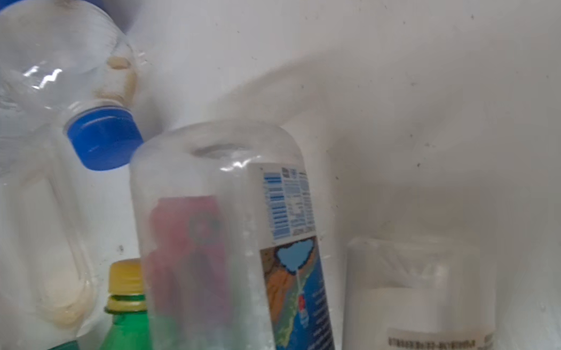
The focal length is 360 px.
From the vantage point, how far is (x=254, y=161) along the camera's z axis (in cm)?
14.5

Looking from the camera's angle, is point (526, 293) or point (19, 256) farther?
point (19, 256)

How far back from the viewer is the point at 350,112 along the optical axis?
0.606 ft

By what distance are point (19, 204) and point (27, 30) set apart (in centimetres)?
10.0

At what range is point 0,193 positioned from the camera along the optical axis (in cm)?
24.4

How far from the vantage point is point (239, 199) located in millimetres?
142

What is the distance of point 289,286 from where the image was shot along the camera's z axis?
0.468ft

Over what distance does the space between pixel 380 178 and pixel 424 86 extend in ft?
0.16

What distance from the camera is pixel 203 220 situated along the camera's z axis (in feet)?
0.48

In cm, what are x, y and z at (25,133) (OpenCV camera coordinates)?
(-14.8, -2.2, 25.3)

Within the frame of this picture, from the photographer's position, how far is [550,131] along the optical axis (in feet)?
0.47

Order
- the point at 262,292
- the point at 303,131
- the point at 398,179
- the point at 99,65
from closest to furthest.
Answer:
the point at 262,292 → the point at 398,179 → the point at 303,131 → the point at 99,65

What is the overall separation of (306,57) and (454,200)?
0.347 feet

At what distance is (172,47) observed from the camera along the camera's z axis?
0.24 meters

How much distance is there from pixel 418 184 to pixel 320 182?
50mm

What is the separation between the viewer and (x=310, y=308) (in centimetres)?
14.6

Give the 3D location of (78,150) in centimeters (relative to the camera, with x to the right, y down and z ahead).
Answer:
(-9.9, -1.1, 20.7)

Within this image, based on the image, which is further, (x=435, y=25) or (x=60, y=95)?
(x=60, y=95)

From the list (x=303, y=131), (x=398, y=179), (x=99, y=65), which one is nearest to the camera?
(x=398, y=179)

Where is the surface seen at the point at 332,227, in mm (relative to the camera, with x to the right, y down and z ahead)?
(28, 25, 182)

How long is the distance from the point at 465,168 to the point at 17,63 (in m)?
0.23

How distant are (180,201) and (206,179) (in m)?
0.01

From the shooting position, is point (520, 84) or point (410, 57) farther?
point (410, 57)
